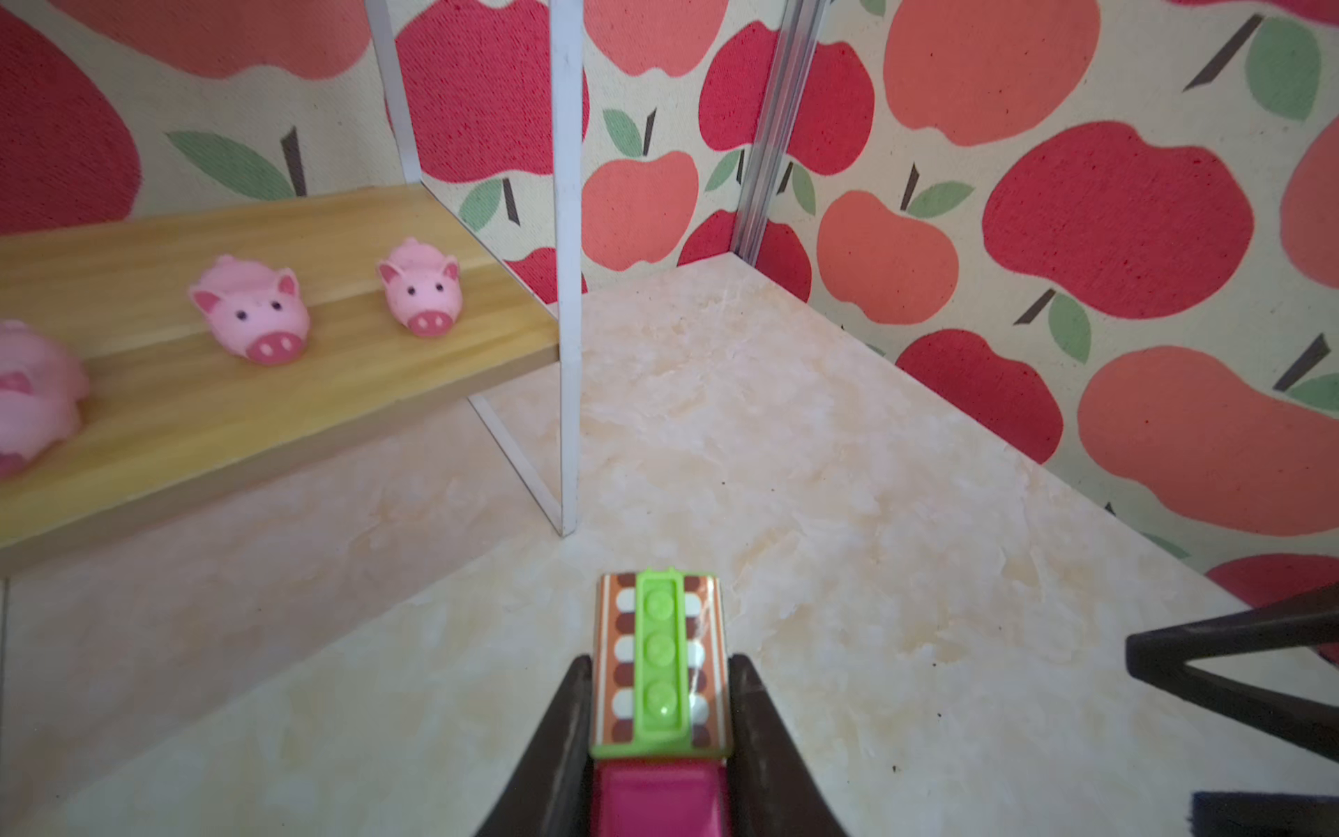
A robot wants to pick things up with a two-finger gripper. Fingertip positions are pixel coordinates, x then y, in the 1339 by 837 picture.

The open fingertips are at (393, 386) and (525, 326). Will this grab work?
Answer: No

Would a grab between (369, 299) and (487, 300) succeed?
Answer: Yes

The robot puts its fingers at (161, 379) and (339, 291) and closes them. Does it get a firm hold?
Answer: Yes

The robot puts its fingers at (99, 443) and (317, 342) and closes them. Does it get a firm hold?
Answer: No

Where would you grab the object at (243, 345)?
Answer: [[183, 359], [317, 299]]

